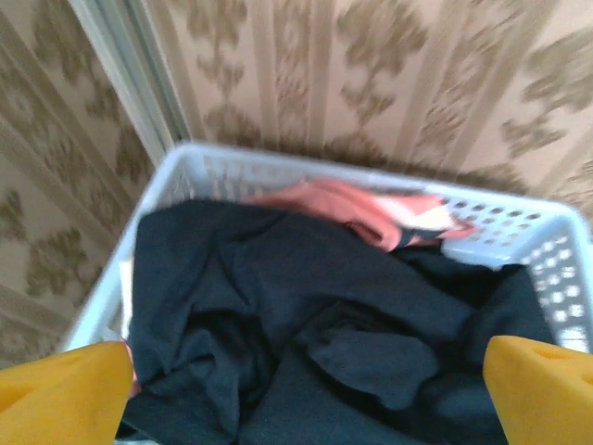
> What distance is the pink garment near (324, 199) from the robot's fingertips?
around 20.9 centimetres
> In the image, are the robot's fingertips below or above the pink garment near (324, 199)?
below
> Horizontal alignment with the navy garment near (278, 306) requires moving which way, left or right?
left
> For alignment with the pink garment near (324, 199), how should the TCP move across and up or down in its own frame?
right 1.8 centimetres / down 4.0 centimetres
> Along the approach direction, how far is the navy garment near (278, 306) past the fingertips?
around 12.4 centimetres
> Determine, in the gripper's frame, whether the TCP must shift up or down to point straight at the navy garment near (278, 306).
down
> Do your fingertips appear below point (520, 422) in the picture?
no
